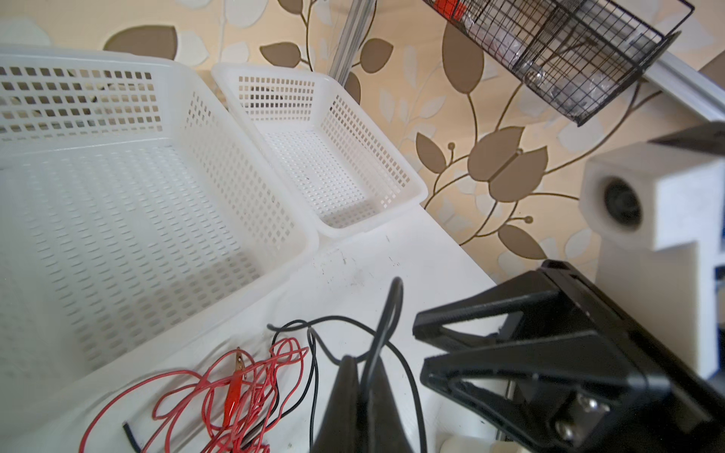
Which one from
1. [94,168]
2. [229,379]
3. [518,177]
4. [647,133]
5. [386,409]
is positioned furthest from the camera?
[518,177]

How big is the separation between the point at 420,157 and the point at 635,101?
384 millimetres

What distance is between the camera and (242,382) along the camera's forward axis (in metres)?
0.26

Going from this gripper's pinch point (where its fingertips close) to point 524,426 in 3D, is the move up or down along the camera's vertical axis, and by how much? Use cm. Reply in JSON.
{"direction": "down", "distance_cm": 4.0}

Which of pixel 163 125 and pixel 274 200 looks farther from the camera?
pixel 163 125

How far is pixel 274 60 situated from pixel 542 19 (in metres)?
0.50

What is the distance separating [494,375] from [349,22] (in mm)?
721

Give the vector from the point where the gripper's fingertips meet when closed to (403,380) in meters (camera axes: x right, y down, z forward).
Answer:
(0.059, 0.155, 0.265)

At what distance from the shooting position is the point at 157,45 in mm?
383

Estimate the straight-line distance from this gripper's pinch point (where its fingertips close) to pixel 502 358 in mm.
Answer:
66

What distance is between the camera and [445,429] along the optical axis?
347 mm

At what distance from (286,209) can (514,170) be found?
1.607ft

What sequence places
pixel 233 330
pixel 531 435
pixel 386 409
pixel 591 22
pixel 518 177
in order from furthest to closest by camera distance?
pixel 518 177 > pixel 591 22 > pixel 233 330 > pixel 531 435 > pixel 386 409

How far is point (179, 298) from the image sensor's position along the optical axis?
29.0 cm

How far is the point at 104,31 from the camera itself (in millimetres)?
334

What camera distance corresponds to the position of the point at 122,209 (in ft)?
1.03

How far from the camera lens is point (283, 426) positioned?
0.900 feet

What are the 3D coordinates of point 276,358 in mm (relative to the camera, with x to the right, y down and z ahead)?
(-97, 139, 284)

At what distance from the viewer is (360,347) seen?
358 millimetres

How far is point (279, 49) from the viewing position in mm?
534

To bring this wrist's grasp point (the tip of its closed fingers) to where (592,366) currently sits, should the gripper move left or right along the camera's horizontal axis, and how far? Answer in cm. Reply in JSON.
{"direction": "right", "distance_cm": 9.3}

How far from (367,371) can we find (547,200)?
596 millimetres

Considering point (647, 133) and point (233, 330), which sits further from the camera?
point (647, 133)

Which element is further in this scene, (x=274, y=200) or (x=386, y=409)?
(x=274, y=200)

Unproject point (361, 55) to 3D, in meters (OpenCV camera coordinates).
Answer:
(0.000, -0.415, 0.656)

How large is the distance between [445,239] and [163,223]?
527 mm

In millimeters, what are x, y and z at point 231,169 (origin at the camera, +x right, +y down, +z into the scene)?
(-182, -74, 351)
